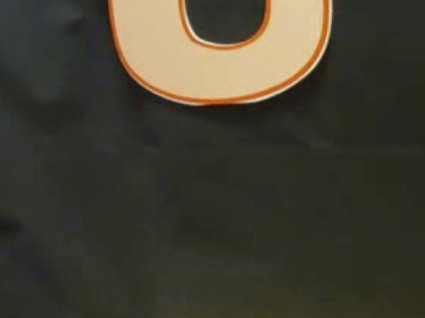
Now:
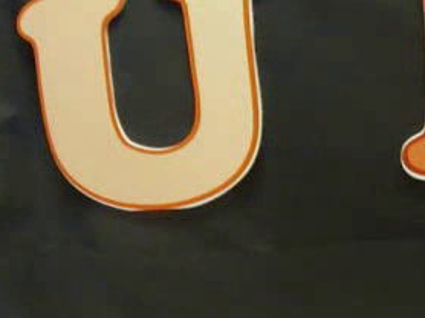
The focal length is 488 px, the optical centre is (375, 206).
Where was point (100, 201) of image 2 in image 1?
[162, 95]
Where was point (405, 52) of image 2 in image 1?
out of view
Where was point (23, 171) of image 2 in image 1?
[85, 70]
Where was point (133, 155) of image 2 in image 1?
[199, 50]
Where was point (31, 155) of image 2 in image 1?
[94, 54]
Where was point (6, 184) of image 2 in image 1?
[67, 82]
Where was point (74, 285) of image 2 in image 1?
[129, 183]
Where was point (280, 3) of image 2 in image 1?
out of view
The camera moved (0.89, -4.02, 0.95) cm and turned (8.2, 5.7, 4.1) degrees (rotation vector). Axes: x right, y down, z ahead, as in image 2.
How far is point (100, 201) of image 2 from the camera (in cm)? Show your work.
In image 1: (162, 95)
Lens distortion: too large to triangulate
Depth by eye ≈ 47.5 cm
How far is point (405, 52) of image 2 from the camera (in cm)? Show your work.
In image 1: out of view, so can't triangulate
Depth by eye ≈ 44.4 cm
